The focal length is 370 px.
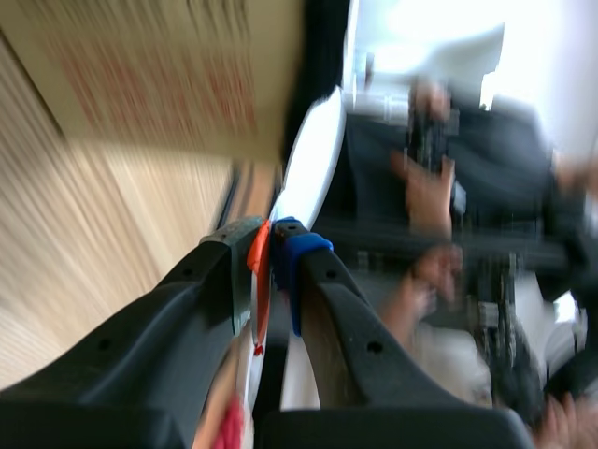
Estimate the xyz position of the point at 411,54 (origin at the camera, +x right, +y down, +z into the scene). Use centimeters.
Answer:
(74.9, -117.2, 254.3)

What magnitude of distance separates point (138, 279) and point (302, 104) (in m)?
0.169

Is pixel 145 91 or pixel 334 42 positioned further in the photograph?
pixel 145 91

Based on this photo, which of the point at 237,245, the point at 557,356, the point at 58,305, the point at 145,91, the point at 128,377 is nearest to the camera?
the point at 128,377

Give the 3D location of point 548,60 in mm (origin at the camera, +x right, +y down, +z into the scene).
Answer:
(1468, -973, 2168)

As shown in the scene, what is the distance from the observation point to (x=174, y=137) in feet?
0.465

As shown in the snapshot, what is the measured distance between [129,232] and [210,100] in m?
0.123

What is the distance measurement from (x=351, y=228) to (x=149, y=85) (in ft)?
2.210

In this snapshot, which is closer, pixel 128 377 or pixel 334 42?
pixel 128 377

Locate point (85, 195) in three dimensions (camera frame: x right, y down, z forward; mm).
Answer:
(-104, -13, 172)

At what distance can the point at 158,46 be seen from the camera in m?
0.113

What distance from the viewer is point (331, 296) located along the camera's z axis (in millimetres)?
74

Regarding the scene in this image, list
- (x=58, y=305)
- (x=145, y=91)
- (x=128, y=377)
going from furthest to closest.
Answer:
1. (x=58, y=305)
2. (x=145, y=91)
3. (x=128, y=377)

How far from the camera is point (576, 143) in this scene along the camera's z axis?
2.273 m

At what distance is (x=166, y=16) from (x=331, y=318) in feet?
0.320

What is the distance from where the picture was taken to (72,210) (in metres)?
0.164

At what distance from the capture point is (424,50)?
2509 millimetres

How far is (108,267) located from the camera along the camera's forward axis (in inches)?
7.78

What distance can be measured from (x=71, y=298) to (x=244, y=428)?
17.94 inches

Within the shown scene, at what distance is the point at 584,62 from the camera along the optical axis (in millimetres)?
2146

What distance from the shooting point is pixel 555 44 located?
84.26 inches

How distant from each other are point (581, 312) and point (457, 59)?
2239mm

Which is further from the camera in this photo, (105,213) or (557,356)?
(557,356)
